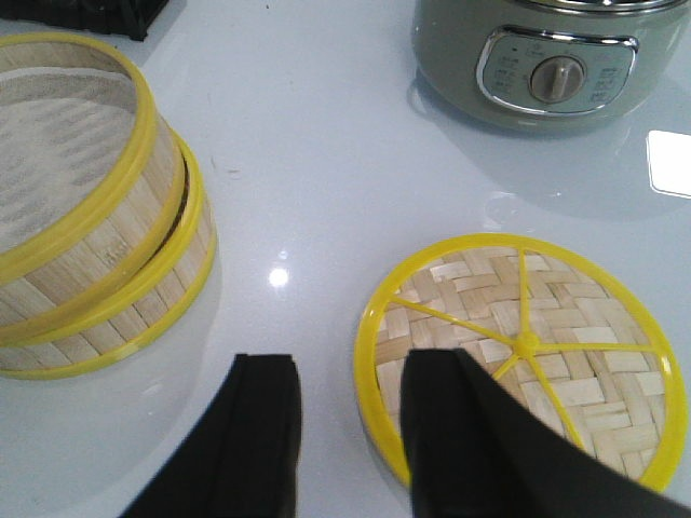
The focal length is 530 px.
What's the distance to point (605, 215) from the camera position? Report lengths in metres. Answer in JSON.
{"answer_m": 0.467}
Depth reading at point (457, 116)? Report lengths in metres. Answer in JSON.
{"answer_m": 0.536}
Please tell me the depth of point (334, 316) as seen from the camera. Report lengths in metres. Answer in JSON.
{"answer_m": 0.407}
